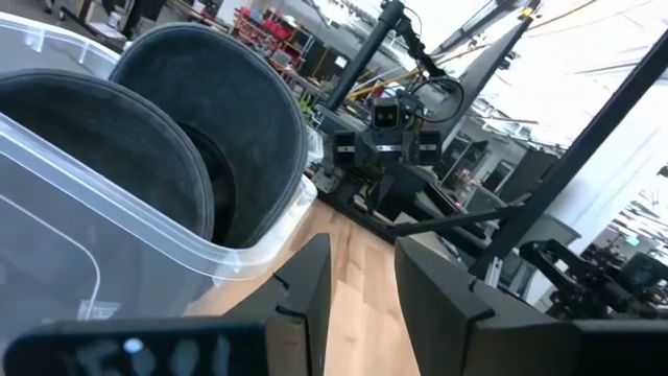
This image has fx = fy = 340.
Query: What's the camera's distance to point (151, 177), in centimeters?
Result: 17.7 cm
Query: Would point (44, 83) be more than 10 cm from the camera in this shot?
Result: yes
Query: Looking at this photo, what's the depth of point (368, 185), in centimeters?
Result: 70.8 cm
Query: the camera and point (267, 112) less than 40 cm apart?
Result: yes
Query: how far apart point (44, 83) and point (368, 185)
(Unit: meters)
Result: 0.587 m
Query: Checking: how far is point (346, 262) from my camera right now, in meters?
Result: 0.505 m
